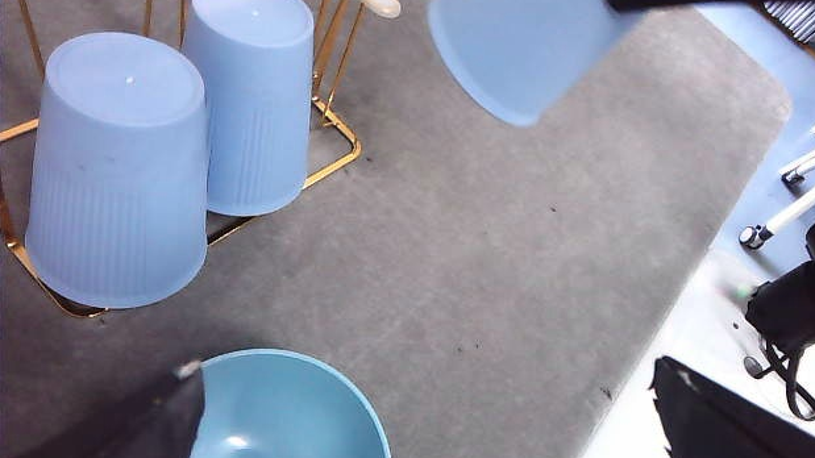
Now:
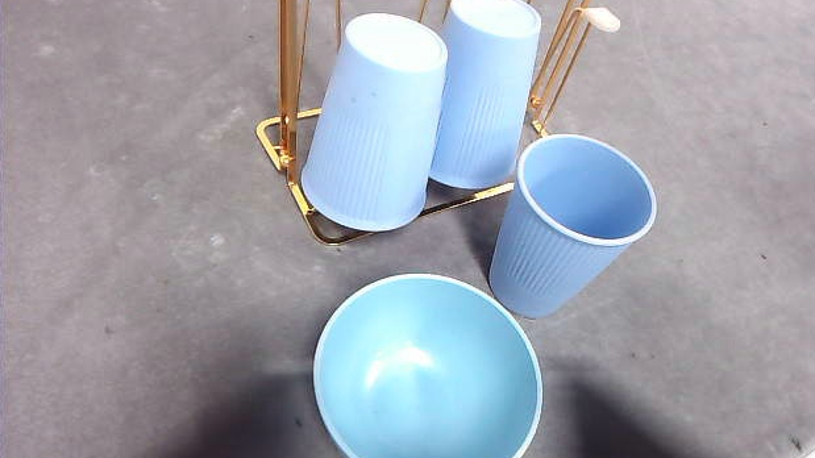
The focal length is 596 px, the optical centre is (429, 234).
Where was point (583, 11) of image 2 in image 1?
out of view
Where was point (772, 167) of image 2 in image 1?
[546, 112]
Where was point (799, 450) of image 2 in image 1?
[610, 398]
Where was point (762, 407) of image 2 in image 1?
[575, 365]
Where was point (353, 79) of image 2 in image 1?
[73, 142]
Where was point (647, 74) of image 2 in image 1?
[419, 21]
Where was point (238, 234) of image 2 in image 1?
out of view
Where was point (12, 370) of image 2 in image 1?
out of view
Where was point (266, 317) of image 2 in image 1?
[24, 445]
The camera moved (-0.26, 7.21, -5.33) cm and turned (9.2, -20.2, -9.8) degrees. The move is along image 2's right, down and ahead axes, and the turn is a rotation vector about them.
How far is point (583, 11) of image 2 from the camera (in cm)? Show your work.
Match in image 1: out of view, so can't triangulate
Estimated depth ≈ 39.9 cm
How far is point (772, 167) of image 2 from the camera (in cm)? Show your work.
Match in image 1: (546, 112)
Lens distortion: small
With the camera's turn undone = (546, 112) rotated by (-9.2, 20.2, 9.8) degrees = (800, 243)
Disparity in y = 243 - 167 = 76 px
Pixels from centre = 243 - 234 = 9 px
Depth = (focal length × move down - pixels from centre × move ahead) / disparity = (596 × 7.21 - 9 × (-5.33)) / 76 = (4297.16 - (-47.97)) / 76 = 4345.13 / 76 = 57.2 cm
